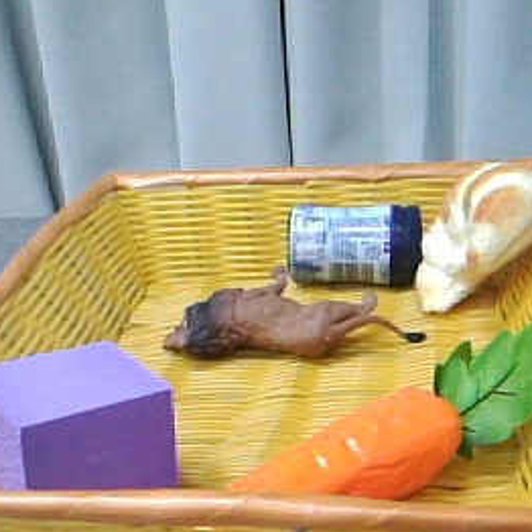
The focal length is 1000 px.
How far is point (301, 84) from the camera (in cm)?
73.0
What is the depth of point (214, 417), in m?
0.487
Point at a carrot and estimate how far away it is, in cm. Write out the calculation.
Position in the image: (388, 447)
Endpoints: (389, 394), (437, 474)
Size in the image = √((437 − 389)² + (474 − 394)²) = 93 px
Actual size ≈ 3.6 cm
Distance from the camera = focal length × actual size ÷ size in the image = 1000 × 3.6 ÷ 93 = 38.7 cm
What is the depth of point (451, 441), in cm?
38.3
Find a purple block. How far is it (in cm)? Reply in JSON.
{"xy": [76, 417], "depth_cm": 33.6}
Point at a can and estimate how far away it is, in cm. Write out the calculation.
Position in the image: (342, 244)
Endpoints: (355, 208), (355, 283)
Size in the image = 283 − 208 = 75 px
Actual size ≈ 4.5 cm
Distance from the camera = focal length × actual size ÷ size in the image = 1000 × 4.5 ÷ 75 = 60.0 cm
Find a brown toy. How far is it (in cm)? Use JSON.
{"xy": [234, 319], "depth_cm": 53.0}
